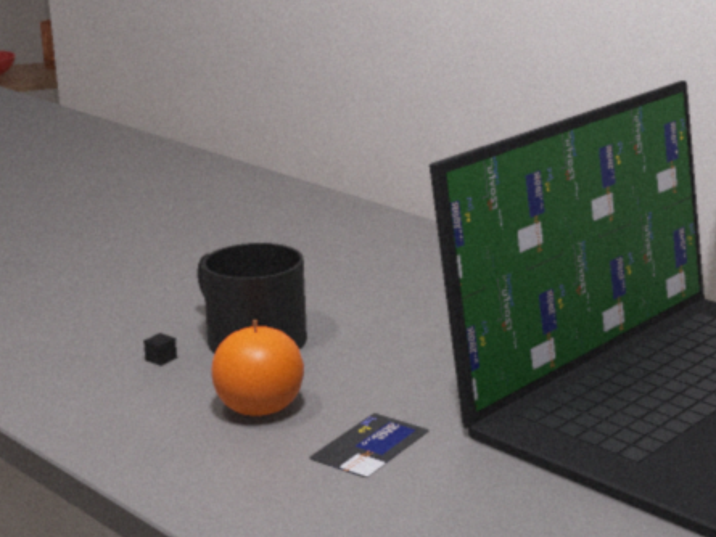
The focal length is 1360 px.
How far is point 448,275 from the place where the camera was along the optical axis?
101.3 cm

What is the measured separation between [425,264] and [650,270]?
276mm

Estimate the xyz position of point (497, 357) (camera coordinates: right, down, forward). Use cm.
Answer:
(10.9, 7.0, 105.7)

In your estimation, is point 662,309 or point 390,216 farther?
point 390,216

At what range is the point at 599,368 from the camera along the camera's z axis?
3.697 feet

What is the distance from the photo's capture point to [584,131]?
3.637 ft

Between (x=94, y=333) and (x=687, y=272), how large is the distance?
54.6cm

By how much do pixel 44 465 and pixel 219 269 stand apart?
0.261 meters

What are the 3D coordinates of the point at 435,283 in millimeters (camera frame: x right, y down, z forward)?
(76, 15, 1345)

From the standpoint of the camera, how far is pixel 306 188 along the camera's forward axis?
1638mm

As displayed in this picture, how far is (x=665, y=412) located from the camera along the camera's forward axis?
41.31 inches

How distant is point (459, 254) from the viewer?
1.015 m

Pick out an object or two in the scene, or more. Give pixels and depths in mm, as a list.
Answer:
- mug (253, 295): 1167 mm
- laptop (633, 327): 1183 mm
- block (160, 349): 1182 mm
- card (369, 444): 1044 mm

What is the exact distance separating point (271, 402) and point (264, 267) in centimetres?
20.9

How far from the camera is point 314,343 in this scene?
122.2cm

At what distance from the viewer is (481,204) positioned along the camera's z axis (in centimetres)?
102.7
